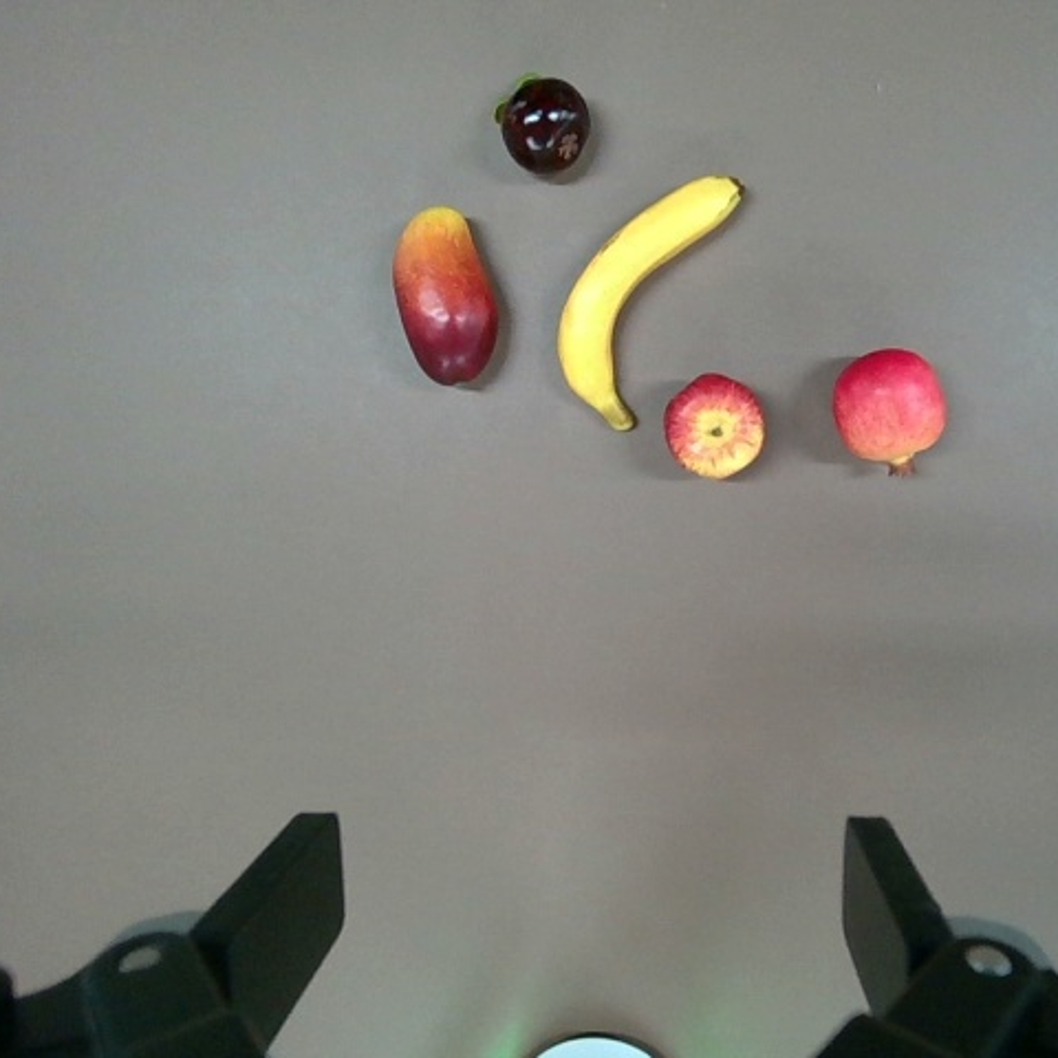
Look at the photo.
the apple real width (m) = 0.07
camera depth of the banana (m) = 0.60
